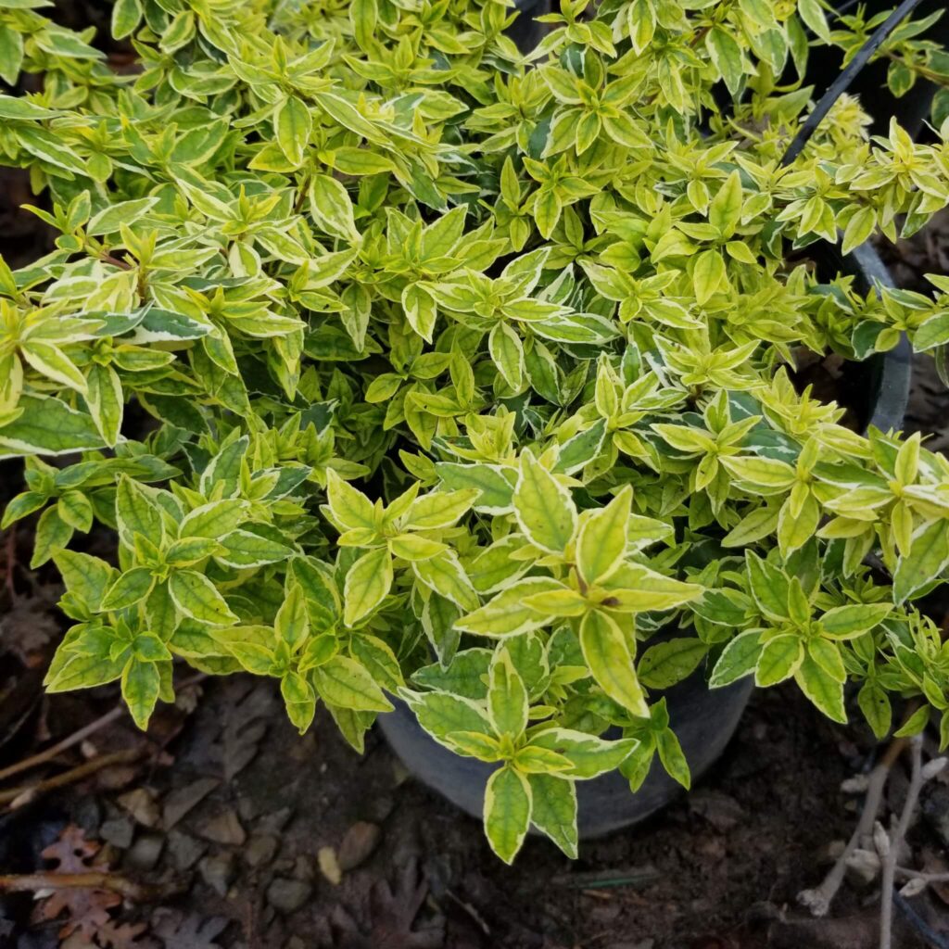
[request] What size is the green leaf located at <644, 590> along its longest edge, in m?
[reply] 0.032m.
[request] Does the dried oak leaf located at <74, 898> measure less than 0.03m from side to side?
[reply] Nope.
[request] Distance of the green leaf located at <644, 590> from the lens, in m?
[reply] 0.438m.
